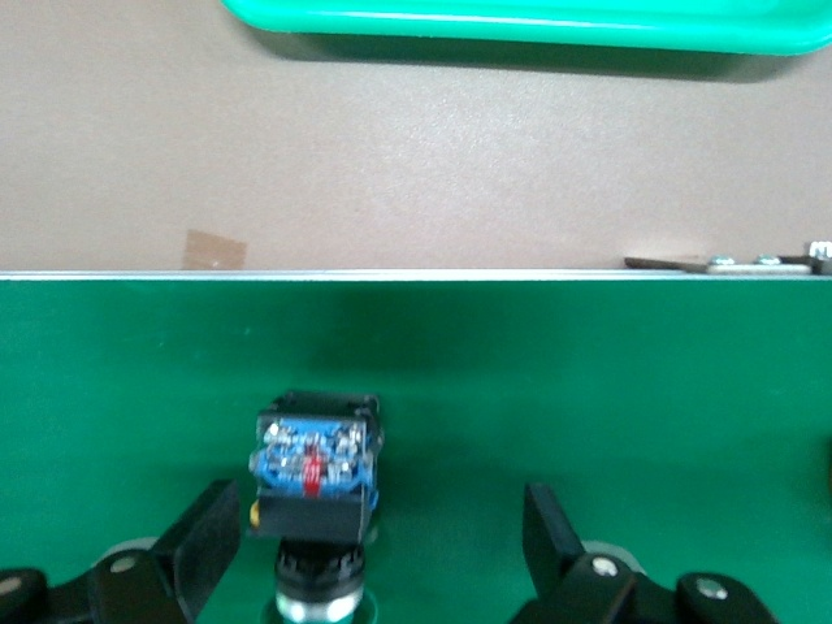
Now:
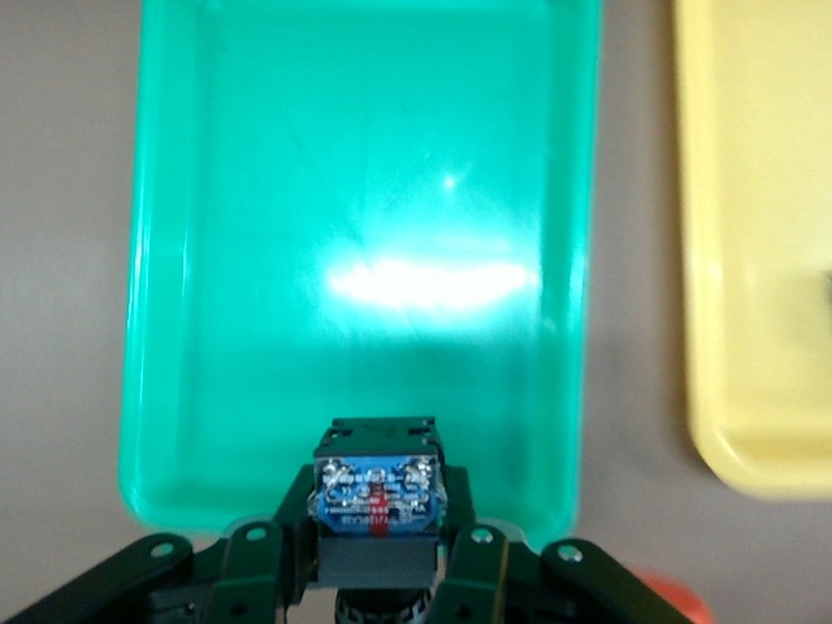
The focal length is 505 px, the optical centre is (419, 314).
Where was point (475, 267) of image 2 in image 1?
out of view
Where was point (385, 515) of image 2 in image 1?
moved
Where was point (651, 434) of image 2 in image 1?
out of view
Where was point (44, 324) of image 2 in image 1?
out of view
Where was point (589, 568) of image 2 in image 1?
on the gripper
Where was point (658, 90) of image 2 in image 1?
out of view
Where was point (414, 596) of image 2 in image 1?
moved
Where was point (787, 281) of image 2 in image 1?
out of view
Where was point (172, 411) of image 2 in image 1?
out of view
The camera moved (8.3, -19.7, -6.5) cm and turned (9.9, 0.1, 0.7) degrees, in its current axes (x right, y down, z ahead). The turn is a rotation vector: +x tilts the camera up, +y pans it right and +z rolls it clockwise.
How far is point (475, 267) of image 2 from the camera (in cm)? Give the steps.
Same point in image 1: out of view, so can't triangulate
Estimated depth ≈ 29.1 cm
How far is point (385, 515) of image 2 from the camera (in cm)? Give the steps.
Same point in image 1: it moved, so can't triangulate
Estimated depth ≈ 13.3 cm
